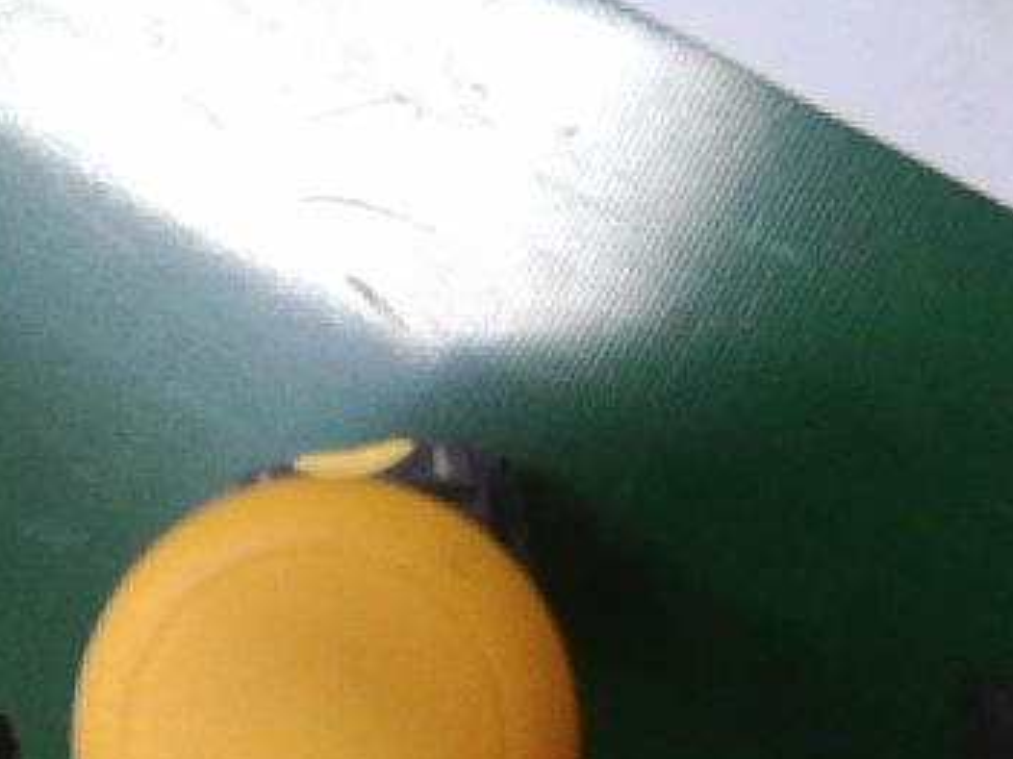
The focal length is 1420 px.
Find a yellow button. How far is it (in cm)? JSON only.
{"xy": [324, 720], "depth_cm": 9.5}
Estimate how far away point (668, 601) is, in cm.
17.7
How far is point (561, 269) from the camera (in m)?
0.178
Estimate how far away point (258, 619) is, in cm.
9.7
